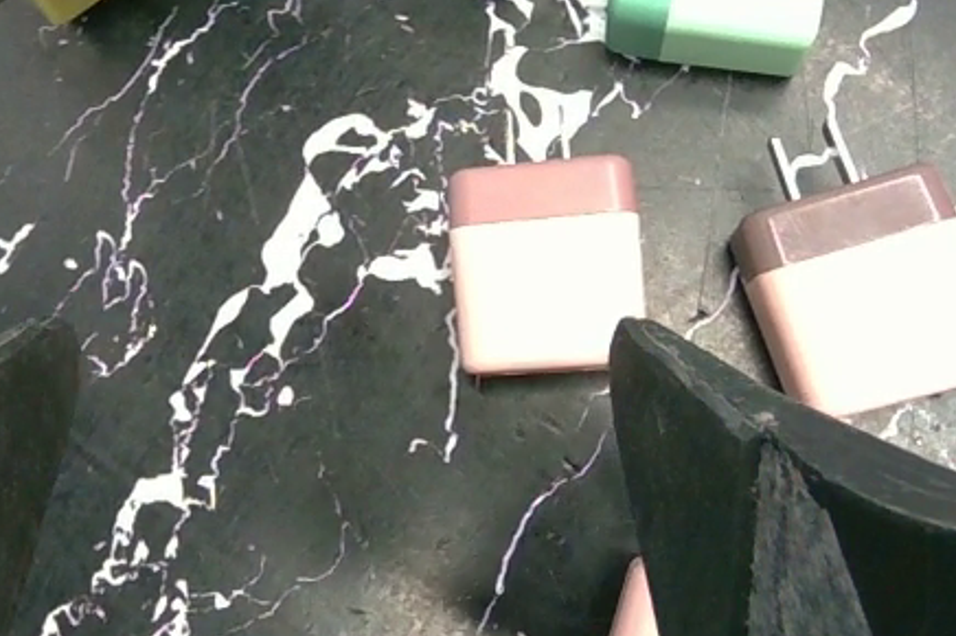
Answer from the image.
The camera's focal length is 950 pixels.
**Question:** The pink plugs are how far from the camera, in inches? Leave out the unit.
**Answer:** 8.0

**Question:** Width of one of the pink plugs please. I need it in inches. Leave out the unit.
**Answer:** 1.6

